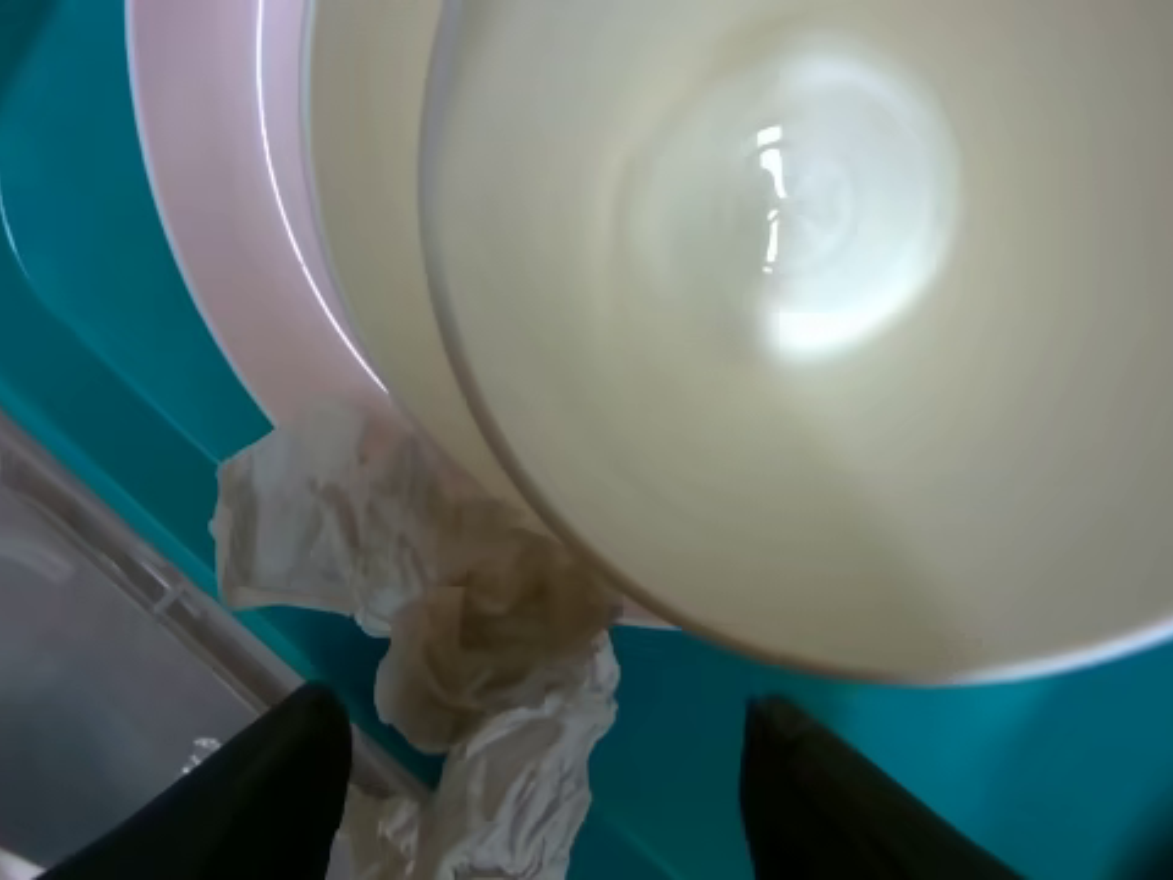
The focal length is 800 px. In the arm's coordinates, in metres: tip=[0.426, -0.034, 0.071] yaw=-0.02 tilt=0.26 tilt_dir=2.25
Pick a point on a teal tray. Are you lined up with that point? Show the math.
Teal tray: at (1091, 768)
Where the gripper would land: (598, 525)
Error right in the picture ≈ 0.102 m
Error up in the picture ≈ -0.047 m
Picture right, in the arm's axes = (cos(yaw), sin(yaw)) = (cos(-0.02), sin(-0.02)) = (1.000, -0.020)
Picture up, in the arm's axes = (-sin(yaw), cos(yaw)) = (0.020, 1.000)
Move = error right * picture right + error up * picture up = 0.102 * (1.000, -0.020) + (-0.047) * (0.020, 1.000) = (0.101, -0.049) m
Goal = tip + move = (0.426, -0.034) + (0.101, -0.049) = (0.527, -0.083) m
Length of the move = sqrt(0.101^2 + (-0.049)^2) = 0.112 m
Lined up (within 0.02 m)? 0.112 >= 0.02, so no
